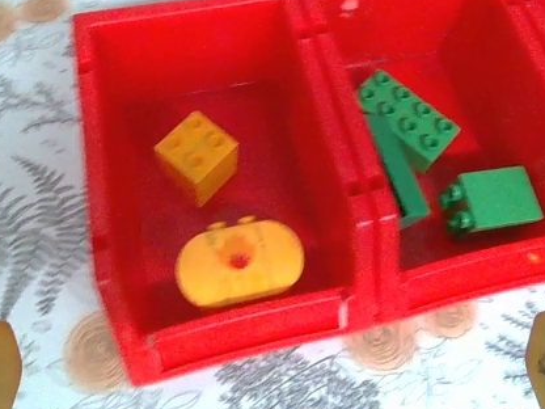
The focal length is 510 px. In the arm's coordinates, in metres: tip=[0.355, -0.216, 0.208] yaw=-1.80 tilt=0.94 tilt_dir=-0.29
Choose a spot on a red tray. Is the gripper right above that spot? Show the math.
Red tray: pixel (232, 345)
Where the gripper would land: (242, 396)
Offset right in the picture ≈ -0.006 m
Offset up in the picture ≈ 0.020 m
Picture right, in the arm's axes = (cos(yaw), sin(yaw)) = (cos(-1.80), sin(-1.80)) = (-0.227, -0.974)
Picture up, in the arm's axes = (-sin(yaw), cos(yaw)) = (0.974, -0.227)
Move = offset right · picture right + offset up · picture up = -0.006 · (-0.227, -0.974) + 0.020 · (0.974, -0.227) = (0.021, 0.001) m
Target = tip + move = (0.355, -0.216) + (0.021, 0.001) = (0.376, -0.215) m
Distance to move = √(0.021² + 0.001²) = 0.021 m
Lined up (within 0.02 m)? 0.021 ≥ 0.02, so no
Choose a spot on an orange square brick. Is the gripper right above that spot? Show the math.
Orange square brick: pixel (195, 155)
Where the gripper would land: (242, 396)
Offset right in the picture ≈ -0.027 m
Offset up in the picture ≈ 0.114 m
Picture right, in the arm's axes = (cos(yaw), sin(yaw)) = (cos(-1.80), sin(-1.80)) = (-0.227, -0.974)
Picture up, in the arm's axes = (-sin(yaw), cos(yaw)) = (0.974, -0.227)
Move = offset right · picture right + offset up · picture up = -0.027 · (-0.227, -0.974) + 0.114 · (0.974, -0.227) = (0.117, 0.000) m
Target = tip + move = (0.355, -0.216) + (0.117, 0.000) = (0.472, -0.216) m
Distance to move = √(0.117² + 0.000²) = 0.117 m
Lined up (within 0.02 m)? 0.117 ≥ 0.02, so no
